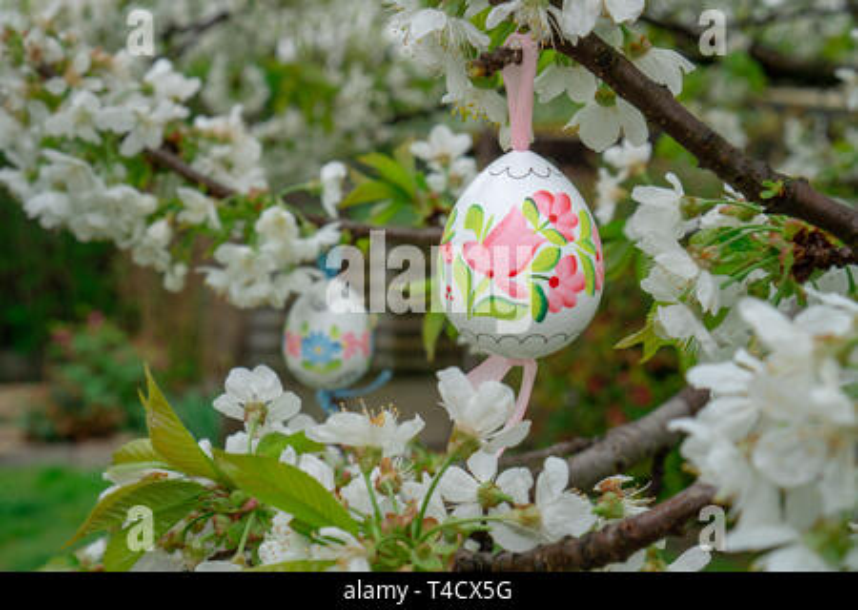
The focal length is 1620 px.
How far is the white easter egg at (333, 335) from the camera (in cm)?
77.4
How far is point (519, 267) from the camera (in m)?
0.545
